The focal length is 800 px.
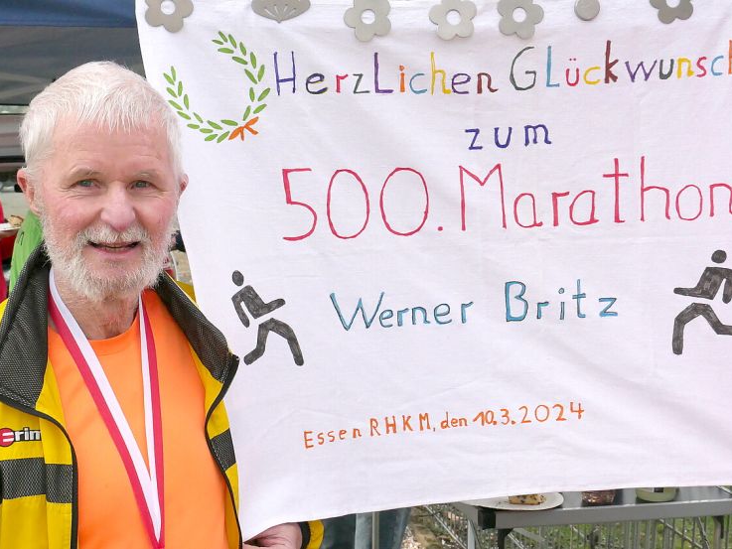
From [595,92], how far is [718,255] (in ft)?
1.80

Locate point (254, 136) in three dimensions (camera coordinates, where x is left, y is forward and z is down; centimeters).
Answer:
(28, 199, -34)

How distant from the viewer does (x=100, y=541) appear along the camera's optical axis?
136cm

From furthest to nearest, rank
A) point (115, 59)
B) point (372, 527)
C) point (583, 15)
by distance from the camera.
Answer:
point (115, 59) → point (372, 527) → point (583, 15)

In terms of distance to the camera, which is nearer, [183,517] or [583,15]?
[183,517]

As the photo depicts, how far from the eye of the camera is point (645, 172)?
7.07ft

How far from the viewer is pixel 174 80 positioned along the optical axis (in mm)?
1938

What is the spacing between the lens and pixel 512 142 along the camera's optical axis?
2.12m

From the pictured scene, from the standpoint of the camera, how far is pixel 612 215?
7.09 feet

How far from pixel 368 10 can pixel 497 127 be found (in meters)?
0.45

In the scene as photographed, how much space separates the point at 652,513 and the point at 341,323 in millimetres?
1248

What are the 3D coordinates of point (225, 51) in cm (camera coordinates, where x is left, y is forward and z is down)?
(34, 197, -55)

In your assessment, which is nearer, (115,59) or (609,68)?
(609,68)

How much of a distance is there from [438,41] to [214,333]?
0.99 m

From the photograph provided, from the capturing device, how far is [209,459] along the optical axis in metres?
1.51

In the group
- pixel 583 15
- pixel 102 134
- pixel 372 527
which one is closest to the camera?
pixel 102 134

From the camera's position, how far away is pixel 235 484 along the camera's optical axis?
1576 mm

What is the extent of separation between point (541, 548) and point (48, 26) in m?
2.88

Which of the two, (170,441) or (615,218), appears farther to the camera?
(615,218)

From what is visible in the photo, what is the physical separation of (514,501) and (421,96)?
133cm

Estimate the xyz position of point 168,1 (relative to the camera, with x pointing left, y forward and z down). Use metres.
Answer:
(0.48, 1.92, -0.66)

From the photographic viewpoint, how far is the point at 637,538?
3186mm

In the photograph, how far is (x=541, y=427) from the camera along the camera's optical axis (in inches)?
85.4
